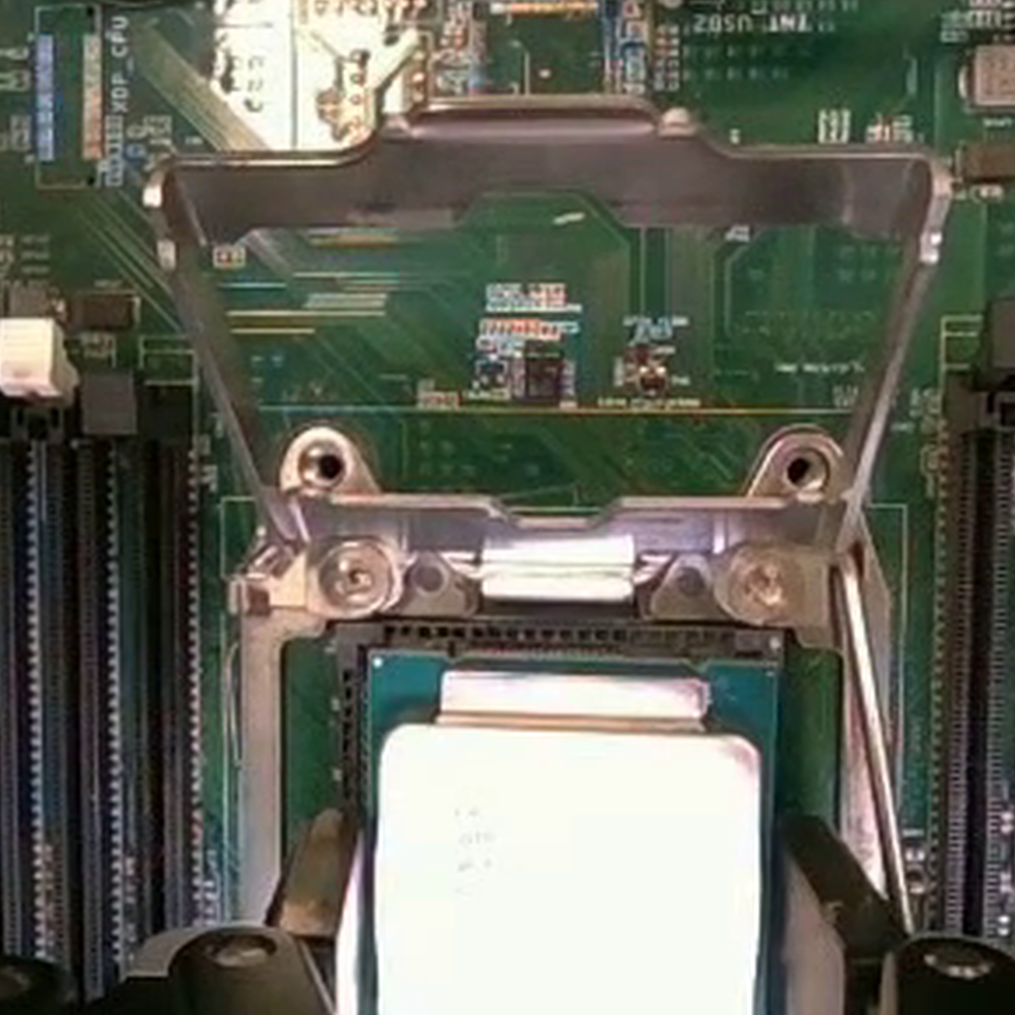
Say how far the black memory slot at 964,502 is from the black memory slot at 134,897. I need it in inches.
Somewhere around 4.3 in.
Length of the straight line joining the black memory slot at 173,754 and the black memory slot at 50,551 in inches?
My estimate is 1.1 in.
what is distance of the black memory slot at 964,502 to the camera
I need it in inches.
Somewhere near 6.1 in.
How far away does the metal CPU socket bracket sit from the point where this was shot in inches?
Estimated at 6.1 in.
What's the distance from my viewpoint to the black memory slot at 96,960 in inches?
I'd estimate 6.7 in.
